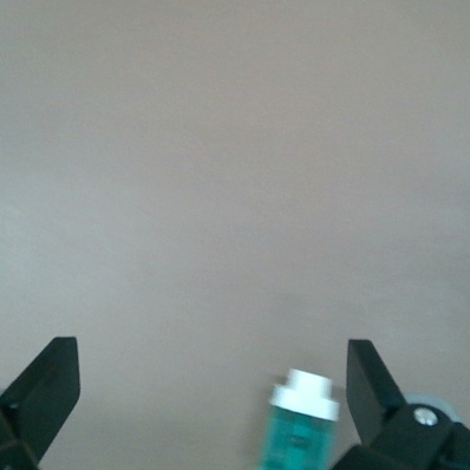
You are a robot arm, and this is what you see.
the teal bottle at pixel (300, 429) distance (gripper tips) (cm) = 18.1
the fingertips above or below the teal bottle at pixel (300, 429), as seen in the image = above
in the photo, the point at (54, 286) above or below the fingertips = above
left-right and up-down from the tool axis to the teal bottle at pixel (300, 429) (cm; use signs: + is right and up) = 5.0, -11.1
